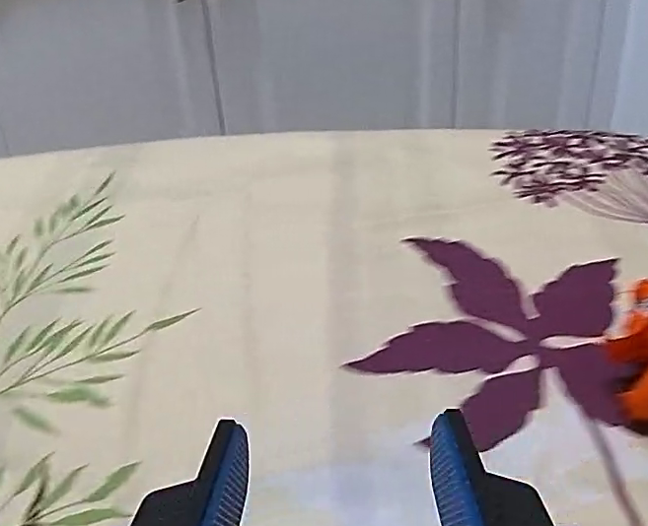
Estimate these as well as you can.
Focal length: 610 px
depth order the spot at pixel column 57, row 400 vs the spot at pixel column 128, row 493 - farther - The spot at pixel column 57, row 400
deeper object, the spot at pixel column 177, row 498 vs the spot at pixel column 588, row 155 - The spot at pixel column 588, row 155
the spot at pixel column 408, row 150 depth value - 343 mm
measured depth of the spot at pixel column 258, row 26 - 980 mm
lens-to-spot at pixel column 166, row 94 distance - 1036 mm
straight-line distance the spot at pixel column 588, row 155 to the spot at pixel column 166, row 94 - 867 mm
